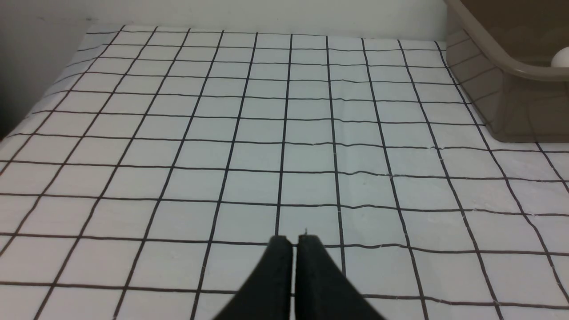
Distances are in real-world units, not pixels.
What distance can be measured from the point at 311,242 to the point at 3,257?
26.3cm

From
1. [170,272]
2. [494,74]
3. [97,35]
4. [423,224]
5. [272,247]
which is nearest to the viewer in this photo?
[272,247]

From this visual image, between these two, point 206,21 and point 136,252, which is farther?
point 206,21

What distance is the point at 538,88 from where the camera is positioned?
1.050 ft

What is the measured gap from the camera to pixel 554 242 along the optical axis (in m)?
0.289

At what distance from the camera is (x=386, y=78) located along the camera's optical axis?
1.513 ft

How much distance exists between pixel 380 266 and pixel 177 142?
0.211 metres

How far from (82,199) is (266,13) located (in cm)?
34.3

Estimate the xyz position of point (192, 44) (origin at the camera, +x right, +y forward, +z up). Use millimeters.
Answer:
(-122, 521, 157)

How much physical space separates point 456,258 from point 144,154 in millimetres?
266

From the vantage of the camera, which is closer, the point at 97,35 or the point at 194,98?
the point at 194,98

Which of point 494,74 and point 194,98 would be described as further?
point 194,98

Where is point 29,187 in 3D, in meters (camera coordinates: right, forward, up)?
(-0.207, 0.325, -0.018)

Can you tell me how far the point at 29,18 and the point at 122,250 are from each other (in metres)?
0.435

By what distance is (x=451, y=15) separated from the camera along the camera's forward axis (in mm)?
442

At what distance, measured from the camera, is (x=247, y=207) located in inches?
12.31

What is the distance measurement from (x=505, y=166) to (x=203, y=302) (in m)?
0.271

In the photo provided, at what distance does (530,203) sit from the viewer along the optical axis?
317 millimetres

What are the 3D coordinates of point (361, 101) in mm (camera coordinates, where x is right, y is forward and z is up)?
(79, 426, 67)

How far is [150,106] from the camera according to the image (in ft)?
1.363

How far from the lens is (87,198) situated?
0.317m

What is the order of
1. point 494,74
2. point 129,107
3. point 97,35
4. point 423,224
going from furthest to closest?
point 97,35, point 129,107, point 494,74, point 423,224

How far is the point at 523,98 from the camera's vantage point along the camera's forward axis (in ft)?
1.088
